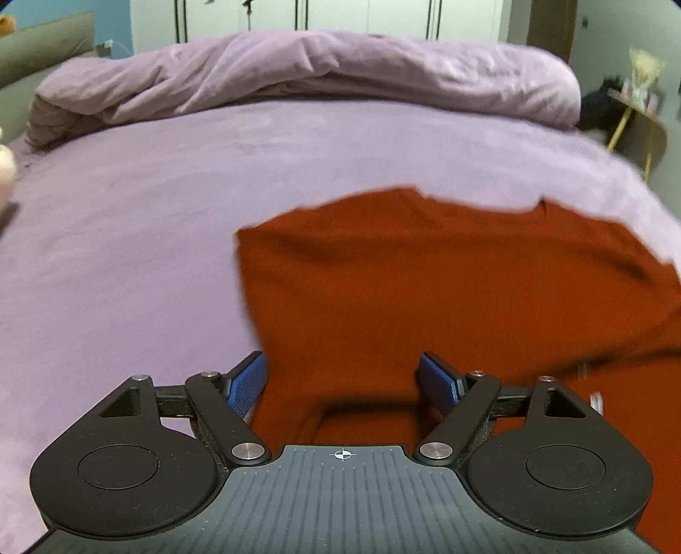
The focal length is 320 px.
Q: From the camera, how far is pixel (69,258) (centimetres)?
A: About 24.1 centimetres from the camera.
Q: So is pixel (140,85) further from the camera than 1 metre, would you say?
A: No
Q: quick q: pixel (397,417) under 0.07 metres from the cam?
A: No
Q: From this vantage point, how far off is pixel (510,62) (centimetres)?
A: I'd estimate 62.9 centimetres.
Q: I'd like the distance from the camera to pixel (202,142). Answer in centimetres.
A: Somewhere near 44.1 centimetres.
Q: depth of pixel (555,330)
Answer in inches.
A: The camera is 7.0 inches from pixel (555,330).
